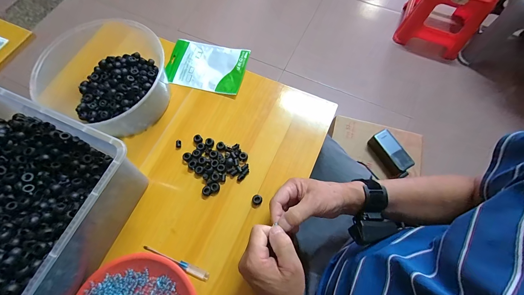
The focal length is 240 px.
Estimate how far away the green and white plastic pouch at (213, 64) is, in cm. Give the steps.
Edge pixels: (167, 62), (244, 75)
Real size ≈ 17.4 cm
Apparent size = √((244 − 167)² + (75 − 62)²) = 78 px
Depth = focal length × real size / apparent size = 240 × 17.4 / 78 = 53.5 cm
